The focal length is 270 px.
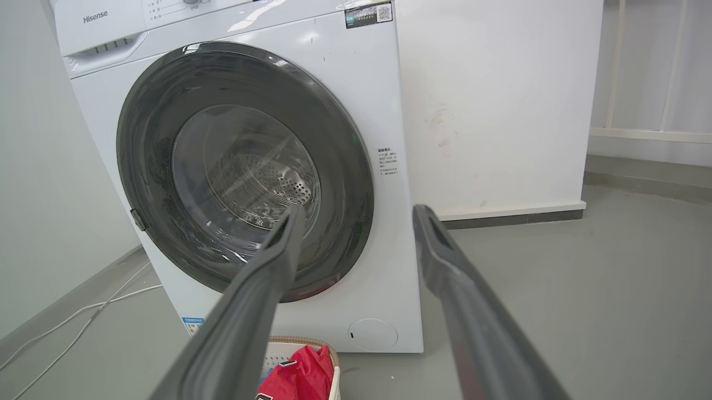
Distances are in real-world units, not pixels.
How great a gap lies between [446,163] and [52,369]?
1.49m

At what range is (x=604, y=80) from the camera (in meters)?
1.22

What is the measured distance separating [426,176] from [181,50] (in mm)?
898

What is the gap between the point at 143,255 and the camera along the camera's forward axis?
1.34 m

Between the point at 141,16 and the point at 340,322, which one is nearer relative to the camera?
the point at 141,16

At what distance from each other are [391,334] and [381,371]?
0.10 meters

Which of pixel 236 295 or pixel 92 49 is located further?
pixel 92 49

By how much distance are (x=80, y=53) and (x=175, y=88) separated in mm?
208

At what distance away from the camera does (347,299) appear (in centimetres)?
59.4

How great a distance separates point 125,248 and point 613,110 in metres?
2.42

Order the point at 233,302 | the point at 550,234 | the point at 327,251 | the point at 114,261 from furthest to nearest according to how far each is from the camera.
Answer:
the point at 114,261 → the point at 550,234 → the point at 327,251 → the point at 233,302

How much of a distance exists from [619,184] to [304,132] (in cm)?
154.1

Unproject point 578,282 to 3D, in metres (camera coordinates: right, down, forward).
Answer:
(0.658, 0.251, 0.777)

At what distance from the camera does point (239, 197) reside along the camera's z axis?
58.9 centimetres

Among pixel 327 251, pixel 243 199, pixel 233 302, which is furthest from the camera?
pixel 243 199

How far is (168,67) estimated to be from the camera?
0.41 meters

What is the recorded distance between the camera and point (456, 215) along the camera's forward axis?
112.8 cm

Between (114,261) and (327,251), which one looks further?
(114,261)

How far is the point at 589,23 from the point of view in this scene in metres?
0.81

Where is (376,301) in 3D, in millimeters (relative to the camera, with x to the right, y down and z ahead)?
(49, 226, 586)

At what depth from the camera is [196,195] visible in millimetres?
584

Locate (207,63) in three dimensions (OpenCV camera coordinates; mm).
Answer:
(-217, -198, 403)

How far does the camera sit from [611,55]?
1.17 m
